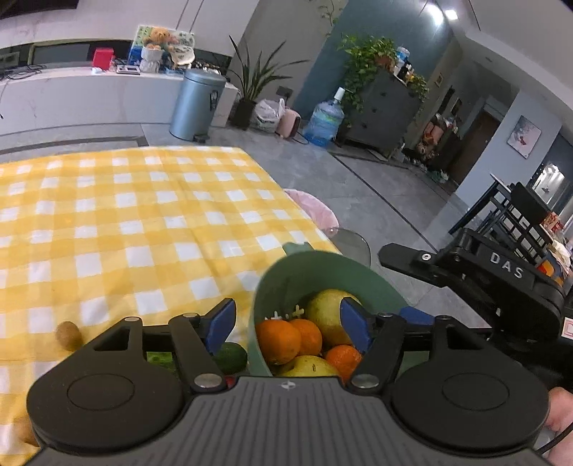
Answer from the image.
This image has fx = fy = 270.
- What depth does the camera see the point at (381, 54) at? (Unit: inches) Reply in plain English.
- The camera sees the point at (381, 54) at a depth of 78.0 inches.
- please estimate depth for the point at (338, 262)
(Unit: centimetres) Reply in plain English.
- The point at (338, 262) is at a depth of 28.7 centimetres.
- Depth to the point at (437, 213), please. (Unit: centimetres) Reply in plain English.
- From the viewpoint of this photo, the point at (437, 213) is 254.9 centimetres away.
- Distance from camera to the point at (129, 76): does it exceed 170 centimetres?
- No
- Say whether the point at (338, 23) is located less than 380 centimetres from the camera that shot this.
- Yes
